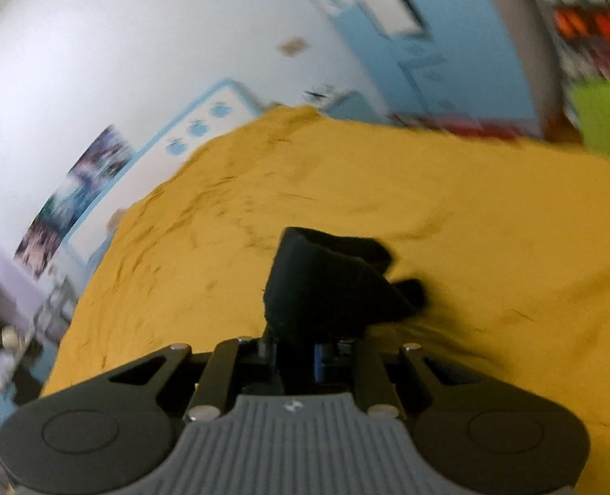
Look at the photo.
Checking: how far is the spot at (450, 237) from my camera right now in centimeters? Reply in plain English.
I'd estimate 28.8 centimeters.
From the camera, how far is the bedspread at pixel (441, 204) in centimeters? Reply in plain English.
It's roughly 33.4 centimeters from the lens.
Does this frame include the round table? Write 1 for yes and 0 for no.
0
